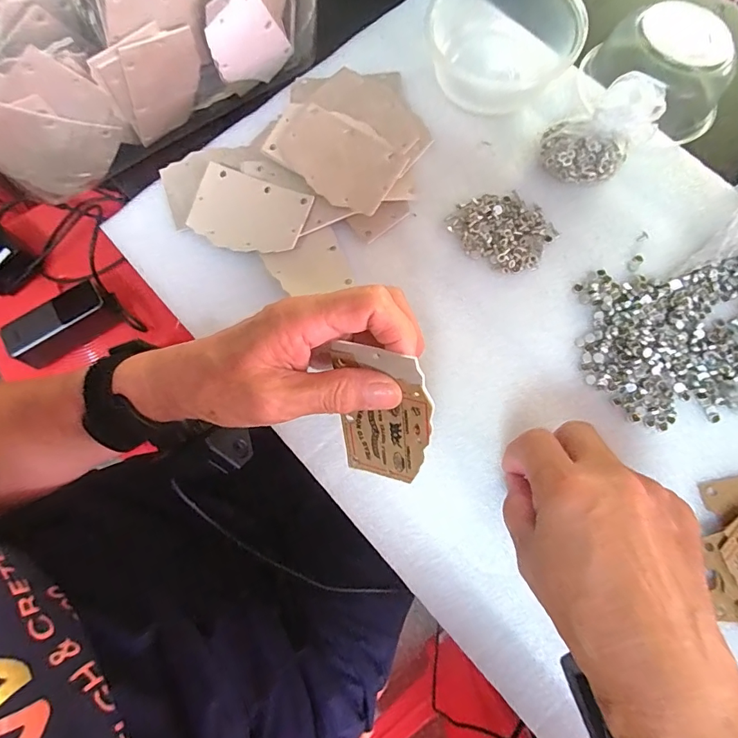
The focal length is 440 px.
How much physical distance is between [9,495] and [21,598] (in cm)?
9.7

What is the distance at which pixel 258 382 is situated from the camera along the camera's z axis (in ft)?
0.68

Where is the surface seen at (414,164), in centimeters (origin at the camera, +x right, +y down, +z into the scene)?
(3.4, -15.3, 33.0)

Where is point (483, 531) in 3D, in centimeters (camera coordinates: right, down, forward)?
(7.2, 10.2, 27.7)

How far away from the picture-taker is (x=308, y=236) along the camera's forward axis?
32.1 centimetres

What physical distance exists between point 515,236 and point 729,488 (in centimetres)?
21.4

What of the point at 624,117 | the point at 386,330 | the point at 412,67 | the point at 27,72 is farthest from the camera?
the point at 412,67

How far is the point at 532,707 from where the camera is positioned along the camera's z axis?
254 millimetres

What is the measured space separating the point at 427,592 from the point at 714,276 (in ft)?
0.95

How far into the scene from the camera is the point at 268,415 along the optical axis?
0.21 metres

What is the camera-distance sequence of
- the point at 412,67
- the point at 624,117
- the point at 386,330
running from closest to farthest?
the point at 386,330 → the point at 624,117 → the point at 412,67

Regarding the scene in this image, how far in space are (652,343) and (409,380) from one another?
0.601 feet

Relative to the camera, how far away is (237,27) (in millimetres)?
310

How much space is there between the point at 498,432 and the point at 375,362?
0.385 ft

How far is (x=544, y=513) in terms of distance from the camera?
0.672ft

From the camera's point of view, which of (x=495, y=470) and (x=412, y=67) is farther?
(x=412, y=67)

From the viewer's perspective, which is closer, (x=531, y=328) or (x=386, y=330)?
(x=386, y=330)

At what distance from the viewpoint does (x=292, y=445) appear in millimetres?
295

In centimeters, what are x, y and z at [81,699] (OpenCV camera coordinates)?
(-12.8, 14.7, 19.7)

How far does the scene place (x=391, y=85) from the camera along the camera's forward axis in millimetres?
350

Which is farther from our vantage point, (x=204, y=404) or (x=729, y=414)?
(x=729, y=414)

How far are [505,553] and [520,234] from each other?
220 millimetres

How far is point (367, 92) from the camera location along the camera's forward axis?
33.4 cm
